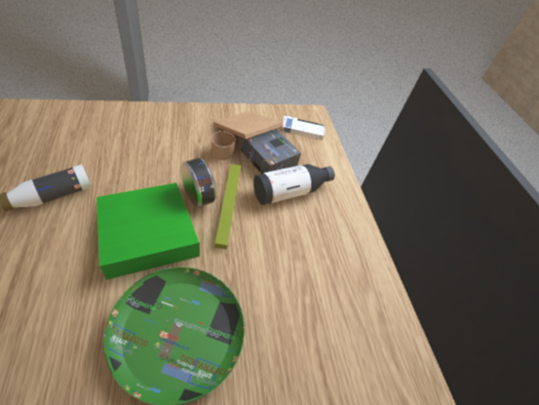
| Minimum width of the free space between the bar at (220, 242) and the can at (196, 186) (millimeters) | 17 |
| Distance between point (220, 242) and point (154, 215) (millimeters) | 123 |
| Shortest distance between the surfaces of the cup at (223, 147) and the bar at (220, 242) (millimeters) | 24 |
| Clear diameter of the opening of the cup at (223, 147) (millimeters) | 47 |
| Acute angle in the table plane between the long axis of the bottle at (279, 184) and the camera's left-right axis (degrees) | 24 |
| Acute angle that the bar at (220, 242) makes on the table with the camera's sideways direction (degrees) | 87 |
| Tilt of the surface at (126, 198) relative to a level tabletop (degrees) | 14 |
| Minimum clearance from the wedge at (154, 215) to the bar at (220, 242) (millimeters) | 29 |
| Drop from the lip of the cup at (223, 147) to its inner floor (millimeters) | 32 |
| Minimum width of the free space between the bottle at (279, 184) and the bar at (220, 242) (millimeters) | 30 |
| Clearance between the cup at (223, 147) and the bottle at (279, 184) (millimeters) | 91 |
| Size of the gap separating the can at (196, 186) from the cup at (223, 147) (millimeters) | 72 |
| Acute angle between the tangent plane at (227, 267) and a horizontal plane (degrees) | 0 |
